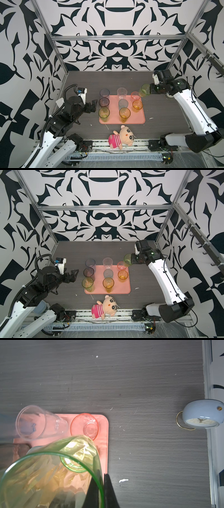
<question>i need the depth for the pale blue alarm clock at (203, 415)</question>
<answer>26.8 cm</answer>
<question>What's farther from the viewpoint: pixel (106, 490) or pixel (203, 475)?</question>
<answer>Pixel (203, 475)</answer>
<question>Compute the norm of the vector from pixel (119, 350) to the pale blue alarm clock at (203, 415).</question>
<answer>34.9 cm</answer>
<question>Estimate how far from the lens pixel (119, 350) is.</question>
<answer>38.2 cm</answer>
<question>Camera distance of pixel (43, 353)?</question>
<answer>39.0 cm</answer>
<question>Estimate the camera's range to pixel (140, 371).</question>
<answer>37.2 cm</answer>
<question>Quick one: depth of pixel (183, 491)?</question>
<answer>33.2 cm</answer>
